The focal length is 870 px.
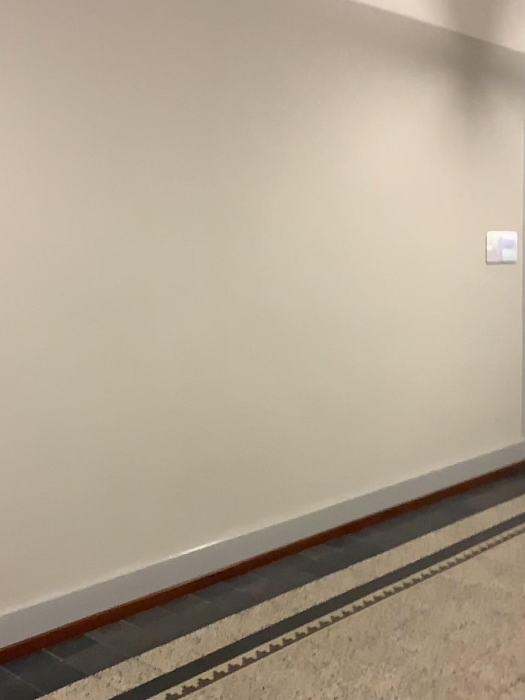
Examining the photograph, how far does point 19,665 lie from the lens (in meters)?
3.34

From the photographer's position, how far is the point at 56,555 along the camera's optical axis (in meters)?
3.65

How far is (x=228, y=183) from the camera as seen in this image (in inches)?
170

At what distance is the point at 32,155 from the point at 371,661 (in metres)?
2.43

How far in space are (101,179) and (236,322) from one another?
1.04 metres

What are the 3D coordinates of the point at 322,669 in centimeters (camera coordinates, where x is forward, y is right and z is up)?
(332, 23, -123)

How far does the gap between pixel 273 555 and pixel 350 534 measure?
1.81 feet

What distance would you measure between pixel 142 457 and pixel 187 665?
1.01m

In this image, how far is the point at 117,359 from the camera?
385 centimetres

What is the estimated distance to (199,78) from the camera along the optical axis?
4154 mm

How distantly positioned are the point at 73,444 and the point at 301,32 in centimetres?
253

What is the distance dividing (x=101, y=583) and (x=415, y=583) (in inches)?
59.9

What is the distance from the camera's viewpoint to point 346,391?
16.4ft

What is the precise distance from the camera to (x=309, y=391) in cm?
479

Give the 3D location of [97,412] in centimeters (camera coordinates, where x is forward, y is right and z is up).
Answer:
(378, -73, -27)

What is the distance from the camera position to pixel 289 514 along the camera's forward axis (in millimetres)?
4715

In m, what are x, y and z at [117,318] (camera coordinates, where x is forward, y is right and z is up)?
(3.84, -0.64, 0.14)

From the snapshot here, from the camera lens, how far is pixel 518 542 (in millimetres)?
4746
